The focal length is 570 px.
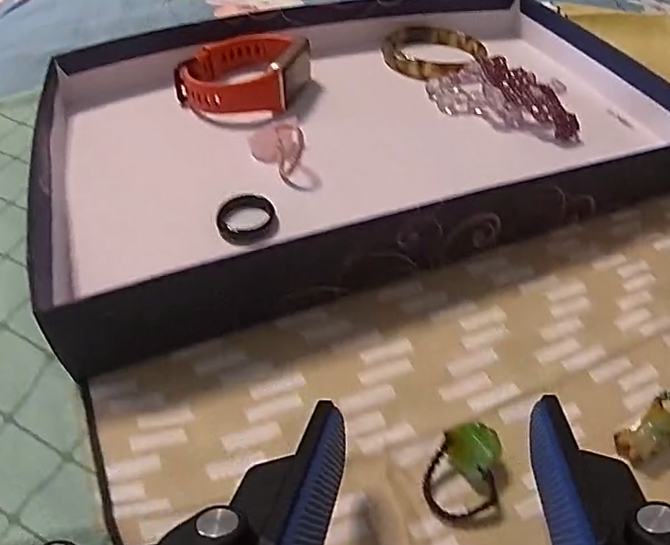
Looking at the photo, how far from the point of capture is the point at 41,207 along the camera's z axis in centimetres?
17.8

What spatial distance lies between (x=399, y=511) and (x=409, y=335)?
0.191 feet

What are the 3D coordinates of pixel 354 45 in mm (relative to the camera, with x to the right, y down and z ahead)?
(8, -134, 316)

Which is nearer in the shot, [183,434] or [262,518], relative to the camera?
[262,518]

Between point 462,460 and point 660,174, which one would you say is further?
point 660,174

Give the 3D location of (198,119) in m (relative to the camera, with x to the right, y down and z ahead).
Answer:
(-0.067, -0.072, 0.261)

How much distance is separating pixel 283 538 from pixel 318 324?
0.102m

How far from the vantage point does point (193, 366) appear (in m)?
0.166

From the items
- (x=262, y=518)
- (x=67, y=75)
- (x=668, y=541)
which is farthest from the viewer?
(x=67, y=75)

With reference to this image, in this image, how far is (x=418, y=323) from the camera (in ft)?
0.584

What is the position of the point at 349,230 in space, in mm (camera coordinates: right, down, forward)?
(4, -12, 163)

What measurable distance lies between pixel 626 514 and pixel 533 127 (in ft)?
0.744

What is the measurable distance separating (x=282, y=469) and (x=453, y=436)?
0.060 meters

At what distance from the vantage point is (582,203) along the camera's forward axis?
0.203 m

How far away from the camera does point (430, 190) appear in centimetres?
22.5

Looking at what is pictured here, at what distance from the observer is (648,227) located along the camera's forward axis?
0.700 ft

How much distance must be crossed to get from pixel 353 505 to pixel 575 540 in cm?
7.2

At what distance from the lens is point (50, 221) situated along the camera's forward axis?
182 millimetres

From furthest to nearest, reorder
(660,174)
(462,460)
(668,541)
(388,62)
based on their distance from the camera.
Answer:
(388,62) → (660,174) → (462,460) → (668,541)

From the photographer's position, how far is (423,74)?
11.43 inches

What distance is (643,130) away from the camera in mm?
269

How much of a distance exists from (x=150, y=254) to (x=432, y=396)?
111 millimetres

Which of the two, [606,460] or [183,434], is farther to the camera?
[183,434]
